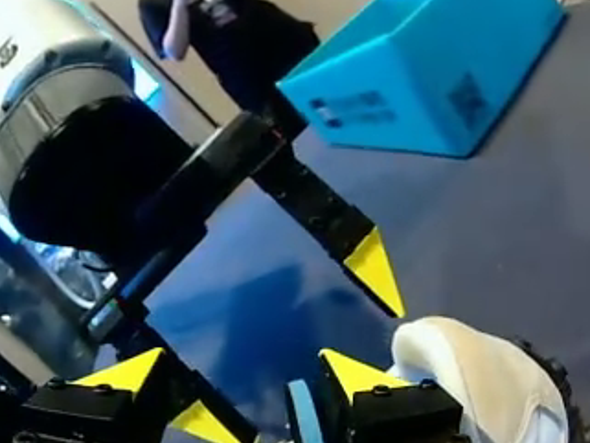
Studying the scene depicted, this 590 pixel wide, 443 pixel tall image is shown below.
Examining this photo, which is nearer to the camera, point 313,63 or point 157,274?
point 157,274

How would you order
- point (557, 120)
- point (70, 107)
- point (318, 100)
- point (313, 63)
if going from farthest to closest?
point (313, 63), point (318, 100), point (557, 120), point (70, 107)

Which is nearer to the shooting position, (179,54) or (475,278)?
(475,278)

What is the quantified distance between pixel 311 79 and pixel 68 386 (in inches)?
19.42

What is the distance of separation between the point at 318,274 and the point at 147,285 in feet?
0.82

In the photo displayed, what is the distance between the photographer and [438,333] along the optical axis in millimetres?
100

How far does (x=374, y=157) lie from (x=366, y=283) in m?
0.39

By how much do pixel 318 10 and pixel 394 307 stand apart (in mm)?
2280

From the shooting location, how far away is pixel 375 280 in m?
0.15

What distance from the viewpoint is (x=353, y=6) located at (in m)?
2.11

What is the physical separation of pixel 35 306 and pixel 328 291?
2386 millimetres

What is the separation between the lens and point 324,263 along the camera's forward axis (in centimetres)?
41.1

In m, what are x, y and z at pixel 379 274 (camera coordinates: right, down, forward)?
(0.035, 0.022, 0.155)

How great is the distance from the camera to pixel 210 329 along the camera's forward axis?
485 mm

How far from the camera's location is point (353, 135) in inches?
21.64

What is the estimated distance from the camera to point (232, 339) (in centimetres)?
42.8

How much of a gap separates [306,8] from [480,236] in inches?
84.18

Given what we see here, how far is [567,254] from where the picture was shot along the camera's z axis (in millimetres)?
203

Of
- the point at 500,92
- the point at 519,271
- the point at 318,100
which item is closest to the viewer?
the point at 519,271

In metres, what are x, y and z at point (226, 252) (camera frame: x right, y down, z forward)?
(-0.117, 0.054, 0.662)

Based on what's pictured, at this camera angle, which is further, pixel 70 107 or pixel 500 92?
pixel 500 92

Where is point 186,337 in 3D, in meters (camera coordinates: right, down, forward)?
(-0.152, 0.167, 0.522)

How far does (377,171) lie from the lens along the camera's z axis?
47.9cm
